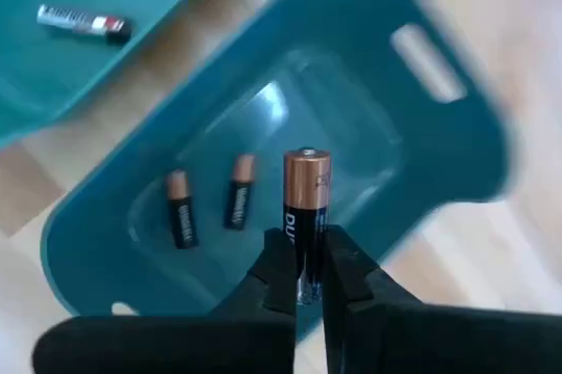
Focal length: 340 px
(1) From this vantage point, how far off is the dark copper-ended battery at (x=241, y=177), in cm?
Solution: 20.9
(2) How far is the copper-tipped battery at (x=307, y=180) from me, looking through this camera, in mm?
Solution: 95
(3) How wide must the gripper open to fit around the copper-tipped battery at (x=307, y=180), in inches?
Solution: 0.5
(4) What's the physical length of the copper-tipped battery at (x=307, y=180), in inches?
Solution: 1.7
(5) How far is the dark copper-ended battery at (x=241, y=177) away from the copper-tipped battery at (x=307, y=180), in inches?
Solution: 4.6
